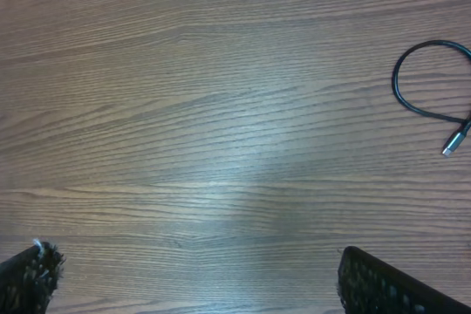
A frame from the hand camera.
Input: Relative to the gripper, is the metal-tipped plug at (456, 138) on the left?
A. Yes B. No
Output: B
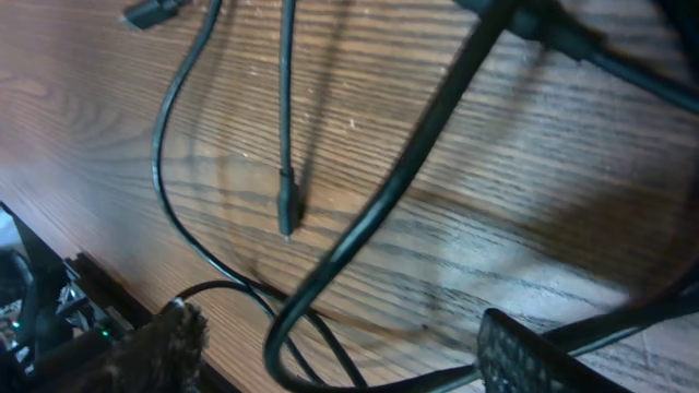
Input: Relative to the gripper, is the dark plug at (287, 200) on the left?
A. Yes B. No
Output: A
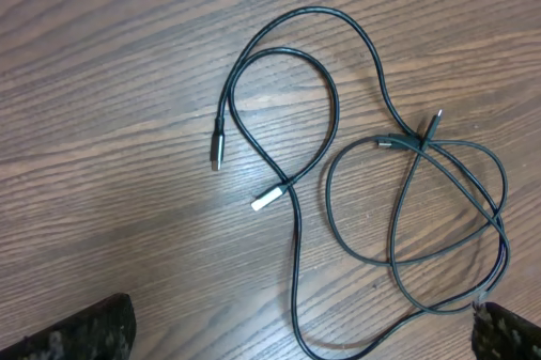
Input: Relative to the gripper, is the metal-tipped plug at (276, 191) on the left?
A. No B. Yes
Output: B
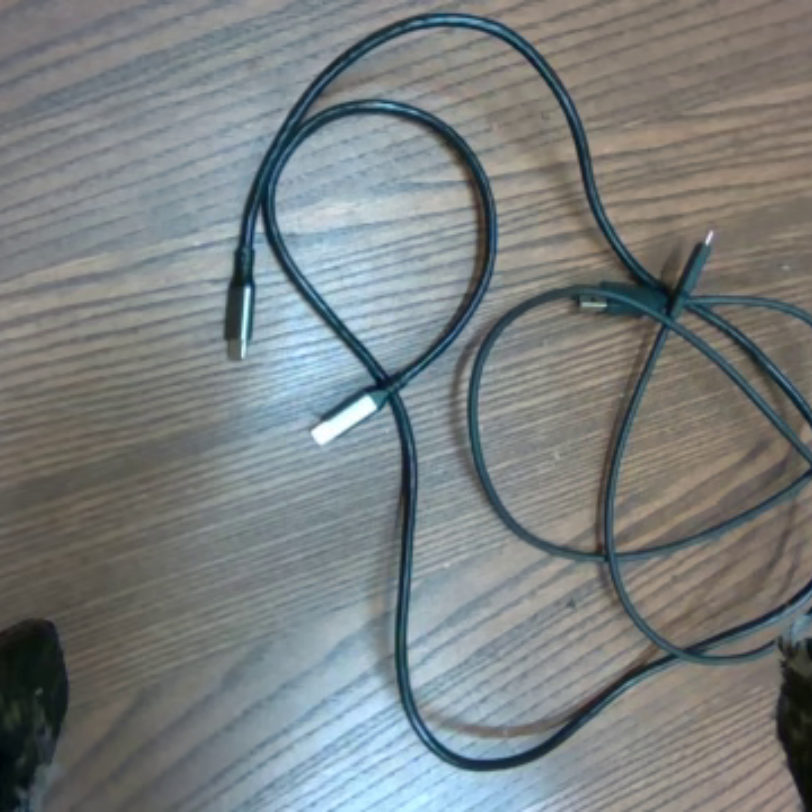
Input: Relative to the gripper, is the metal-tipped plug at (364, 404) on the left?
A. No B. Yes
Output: B
